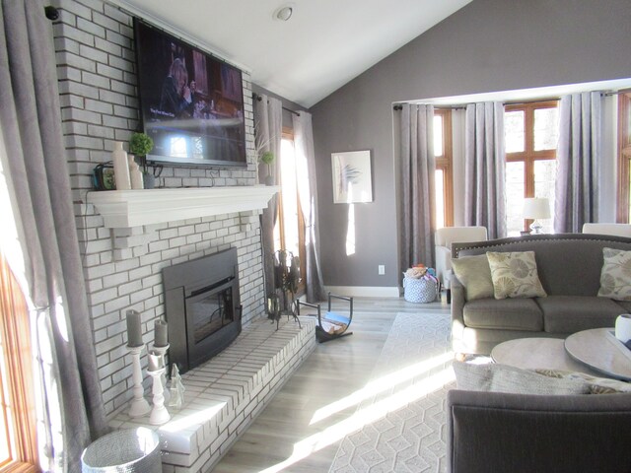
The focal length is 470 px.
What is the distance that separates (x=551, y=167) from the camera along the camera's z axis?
571 cm

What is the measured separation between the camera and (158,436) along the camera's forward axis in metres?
2.09

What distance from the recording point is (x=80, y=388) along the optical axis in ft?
6.68

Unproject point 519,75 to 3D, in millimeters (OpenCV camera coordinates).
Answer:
(2192, -1736, 5039)

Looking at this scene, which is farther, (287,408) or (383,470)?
(287,408)

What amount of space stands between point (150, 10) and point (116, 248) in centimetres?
135

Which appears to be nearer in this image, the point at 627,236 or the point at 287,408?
the point at 287,408

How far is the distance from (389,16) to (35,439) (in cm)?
419

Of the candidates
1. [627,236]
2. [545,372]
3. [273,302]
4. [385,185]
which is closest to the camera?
[545,372]

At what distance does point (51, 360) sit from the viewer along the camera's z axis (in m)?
1.92

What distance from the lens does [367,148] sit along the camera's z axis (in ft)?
18.3

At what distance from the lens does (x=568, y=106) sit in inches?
212

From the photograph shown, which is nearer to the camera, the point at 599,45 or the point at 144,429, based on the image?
the point at 144,429

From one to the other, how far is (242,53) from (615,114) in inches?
170

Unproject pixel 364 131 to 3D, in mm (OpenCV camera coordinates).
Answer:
(582, -1253, 5582)

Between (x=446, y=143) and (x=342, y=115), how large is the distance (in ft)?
4.56

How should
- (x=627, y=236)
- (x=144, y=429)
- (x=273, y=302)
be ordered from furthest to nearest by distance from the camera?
(x=627, y=236) > (x=273, y=302) > (x=144, y=429)

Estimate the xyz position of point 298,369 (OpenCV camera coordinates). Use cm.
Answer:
(-13, 102, 362)

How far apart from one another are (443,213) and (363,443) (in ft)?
13.1

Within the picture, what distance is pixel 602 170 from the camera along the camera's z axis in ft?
17.7

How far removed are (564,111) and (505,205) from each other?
48.8 inches

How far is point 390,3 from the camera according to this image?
4.09m

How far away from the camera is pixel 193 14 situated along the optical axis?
2809 millimetres
